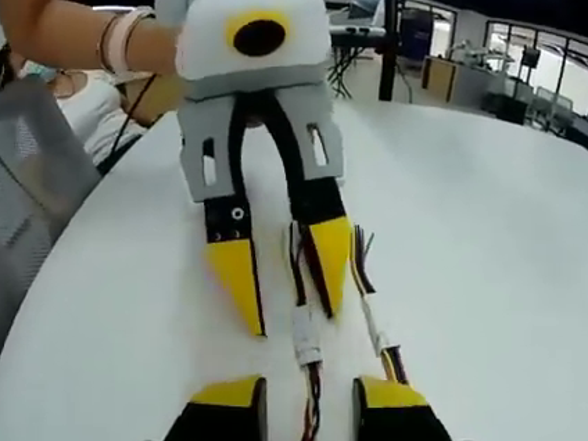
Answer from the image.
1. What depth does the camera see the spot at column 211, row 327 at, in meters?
0.143
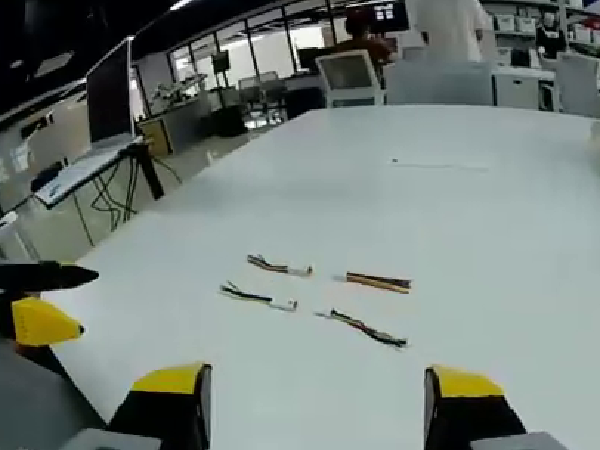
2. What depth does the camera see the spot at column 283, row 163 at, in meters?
0.701
